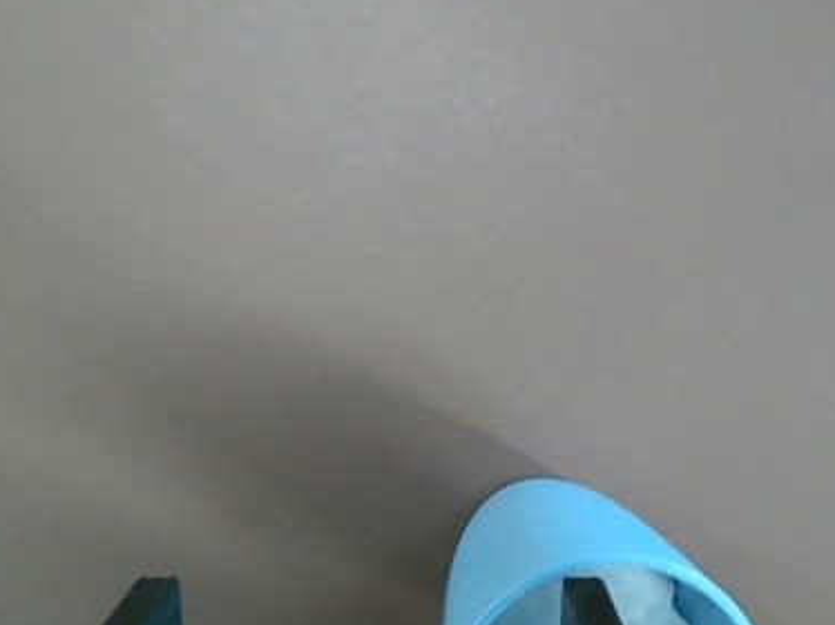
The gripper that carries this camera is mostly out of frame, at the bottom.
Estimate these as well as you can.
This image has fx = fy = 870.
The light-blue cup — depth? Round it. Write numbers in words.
Twenty-four centimetres
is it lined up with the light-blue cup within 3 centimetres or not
No
